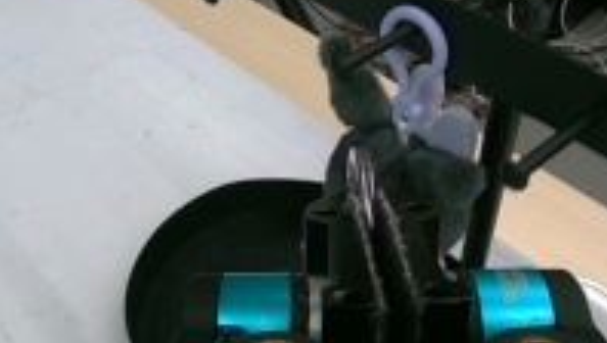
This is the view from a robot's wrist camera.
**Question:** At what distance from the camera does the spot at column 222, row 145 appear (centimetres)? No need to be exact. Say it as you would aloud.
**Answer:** forty-six centimetres

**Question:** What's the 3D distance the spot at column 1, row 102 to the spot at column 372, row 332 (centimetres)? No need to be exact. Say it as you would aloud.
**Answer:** forty-eight centimetres

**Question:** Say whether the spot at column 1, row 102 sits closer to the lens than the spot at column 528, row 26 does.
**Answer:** yes

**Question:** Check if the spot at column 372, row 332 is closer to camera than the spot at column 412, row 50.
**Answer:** yes

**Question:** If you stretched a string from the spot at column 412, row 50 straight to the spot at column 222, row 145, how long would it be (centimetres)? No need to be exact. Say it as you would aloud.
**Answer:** twenty-four centimetres

